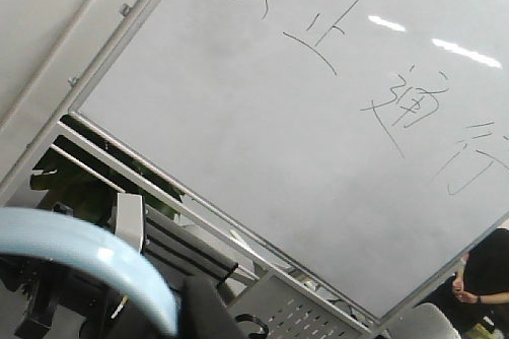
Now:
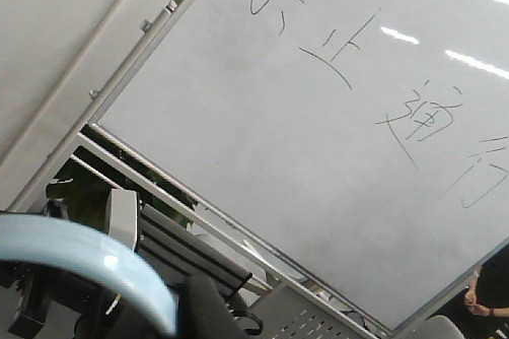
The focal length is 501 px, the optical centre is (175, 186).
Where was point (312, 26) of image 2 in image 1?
[296, 10]
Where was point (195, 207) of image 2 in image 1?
[182, 198]
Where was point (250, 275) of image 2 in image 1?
[237, 265]
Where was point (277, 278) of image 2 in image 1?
[264, 268]
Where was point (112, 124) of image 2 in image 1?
[93, 113]
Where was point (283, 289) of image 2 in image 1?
[270, 279]
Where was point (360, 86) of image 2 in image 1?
[345, 72]
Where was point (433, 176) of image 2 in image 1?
[419, 162]
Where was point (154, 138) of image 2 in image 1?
[136, 126]
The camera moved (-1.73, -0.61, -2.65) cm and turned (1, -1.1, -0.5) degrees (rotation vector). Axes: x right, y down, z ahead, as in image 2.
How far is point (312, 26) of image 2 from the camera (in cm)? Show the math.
Same point in image 1: (296, 10)
Lens distortion: small
Without the rotation = (296, 10) rotated by (-1, 1.1, 0.5) degrees = (307, 20)
Shift in y = 20 - 26 = -6 px, too small to triangulate
Estimated depth ~ 116.3 cm
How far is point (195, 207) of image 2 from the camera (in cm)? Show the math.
Same point in image 1: (182, 198)
Lens distortion: small
Without the rotation = (182, 198) rotated by (-1, 1.1, 0.5) degrees = (191, 207)
Shift in x = 191 - 195 = -4 px, too small to triangulate
Estimated depth ~ 142.5 cm
